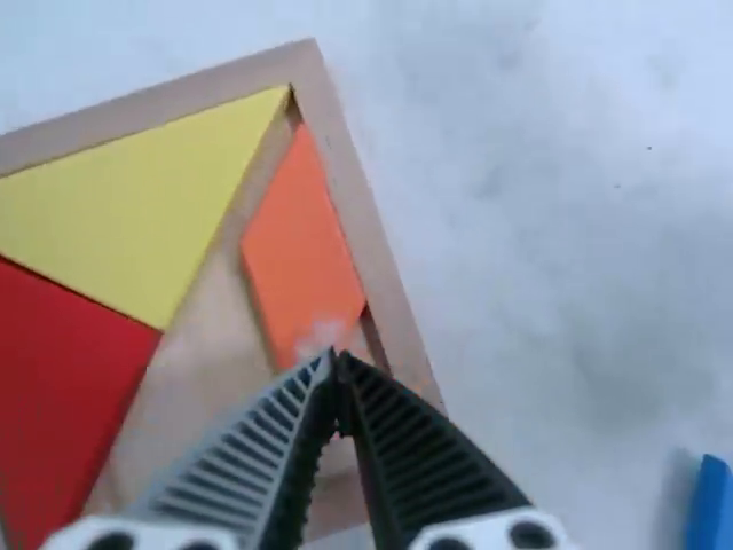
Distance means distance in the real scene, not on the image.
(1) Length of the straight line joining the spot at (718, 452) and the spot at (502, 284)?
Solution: About 7.1cm.
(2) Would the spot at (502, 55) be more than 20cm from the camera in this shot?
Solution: No.
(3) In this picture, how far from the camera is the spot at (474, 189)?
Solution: About 13.6cm.
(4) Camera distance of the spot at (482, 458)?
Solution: About 8.9cm.
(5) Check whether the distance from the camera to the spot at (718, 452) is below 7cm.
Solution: No.
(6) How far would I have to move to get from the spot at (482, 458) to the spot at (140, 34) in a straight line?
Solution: About 13.3cm.
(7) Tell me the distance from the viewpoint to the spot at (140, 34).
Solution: About 13.7cm.
